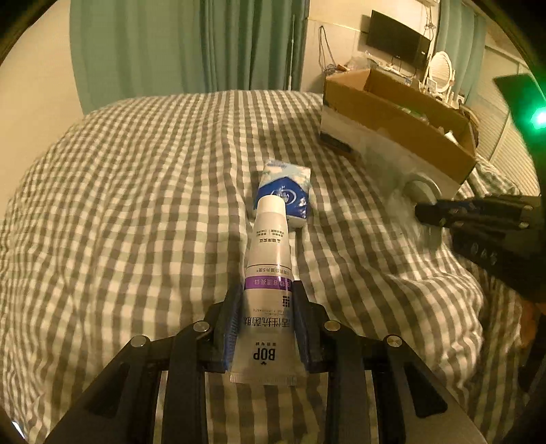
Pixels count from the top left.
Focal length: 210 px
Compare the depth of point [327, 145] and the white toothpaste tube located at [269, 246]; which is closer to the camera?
Going with the white toothpaste tube located at [269, 246].
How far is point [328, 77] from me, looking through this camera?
20.3 centimeters.
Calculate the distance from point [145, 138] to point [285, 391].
Roughly 35.6 centimeters.
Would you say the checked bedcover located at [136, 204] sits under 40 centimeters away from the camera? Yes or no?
Yes.
